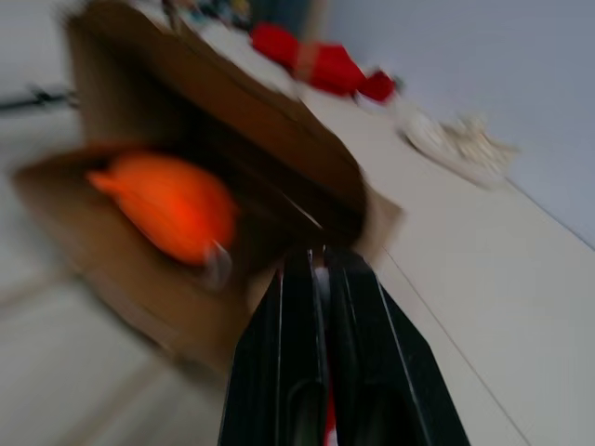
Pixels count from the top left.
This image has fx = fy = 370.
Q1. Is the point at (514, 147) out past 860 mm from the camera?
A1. No.

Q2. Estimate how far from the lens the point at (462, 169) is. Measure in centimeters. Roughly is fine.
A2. 57 cm.

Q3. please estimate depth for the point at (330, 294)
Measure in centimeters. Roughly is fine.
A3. 7 cm.

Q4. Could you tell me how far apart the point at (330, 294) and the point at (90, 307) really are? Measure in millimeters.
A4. 181 mm.

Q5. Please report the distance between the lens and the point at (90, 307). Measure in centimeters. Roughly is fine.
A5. 20 cm.

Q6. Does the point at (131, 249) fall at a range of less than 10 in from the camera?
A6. Yes.

